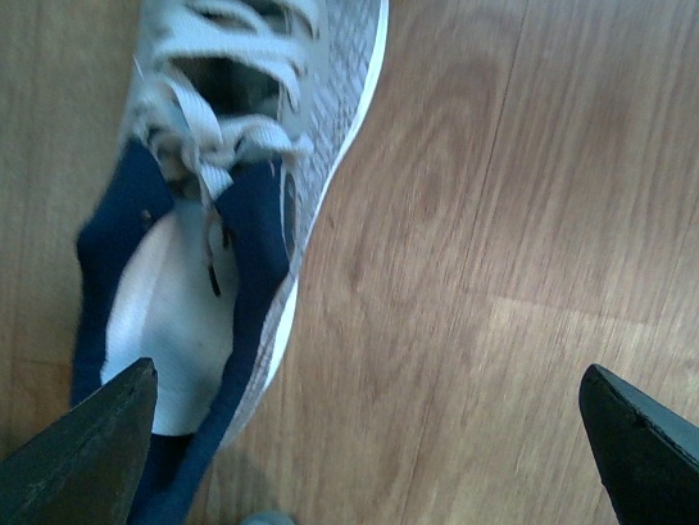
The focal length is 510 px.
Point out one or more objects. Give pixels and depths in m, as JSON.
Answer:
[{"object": "navy-lined sneaker", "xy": [239, 141], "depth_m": 0.138}]

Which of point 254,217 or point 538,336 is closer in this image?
point 254,217

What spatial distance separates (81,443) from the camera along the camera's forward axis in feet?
0.234

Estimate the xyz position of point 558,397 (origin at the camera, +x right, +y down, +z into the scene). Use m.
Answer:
(0.109, 0.071, 0.271)

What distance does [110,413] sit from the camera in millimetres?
78

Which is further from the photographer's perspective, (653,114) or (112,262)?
(653,114)

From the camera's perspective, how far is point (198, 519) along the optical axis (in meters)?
0.266

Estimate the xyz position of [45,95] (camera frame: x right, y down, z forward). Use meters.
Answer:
(-0.137, -0.075, 0.222)

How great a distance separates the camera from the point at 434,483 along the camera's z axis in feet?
0.901

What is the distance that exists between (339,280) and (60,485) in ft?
0.611

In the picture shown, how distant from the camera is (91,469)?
74 mm

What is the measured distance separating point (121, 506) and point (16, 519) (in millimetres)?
27

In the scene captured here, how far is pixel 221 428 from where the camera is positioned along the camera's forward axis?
0.157 m

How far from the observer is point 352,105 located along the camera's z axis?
0.192 m

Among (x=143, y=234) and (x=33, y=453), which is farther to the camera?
(x=143, y=234)

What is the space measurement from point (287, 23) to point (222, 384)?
112 millimetres

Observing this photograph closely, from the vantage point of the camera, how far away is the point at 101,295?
0.133 meters

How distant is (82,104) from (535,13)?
0.208 metres
